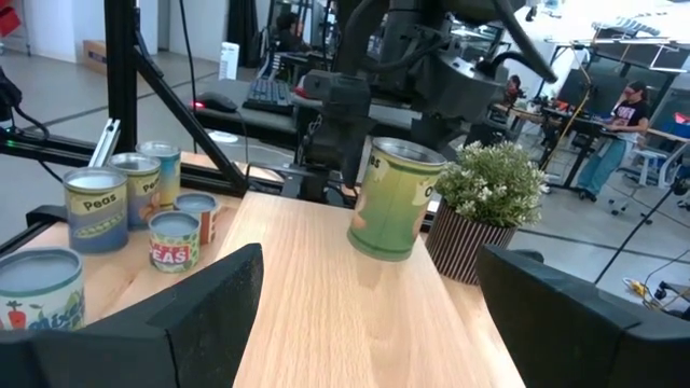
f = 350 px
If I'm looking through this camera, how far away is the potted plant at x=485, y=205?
52.9 cm

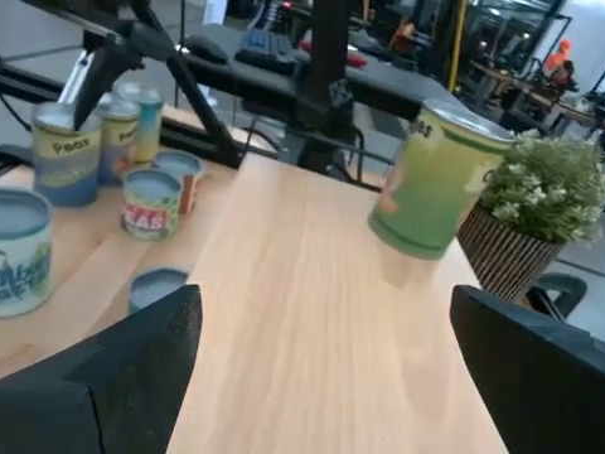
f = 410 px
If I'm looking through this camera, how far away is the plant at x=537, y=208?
48.8 cm

